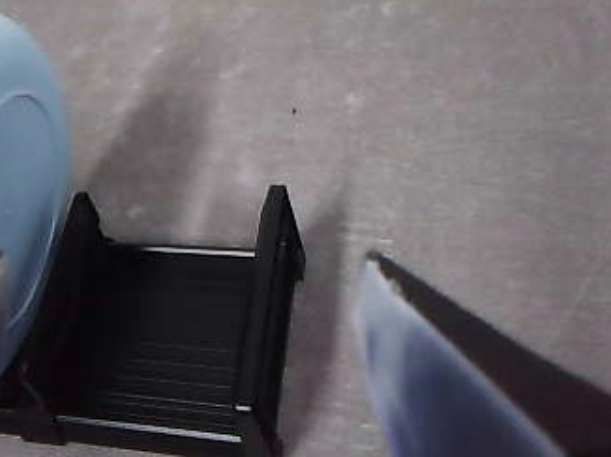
If the robot was trying to centre the plate rack at (171, 347), did its aim overshoot to the right? -> yes
Would the plate rack at (171, 347) have to move rightward in the picture to reach its centre? -> yes
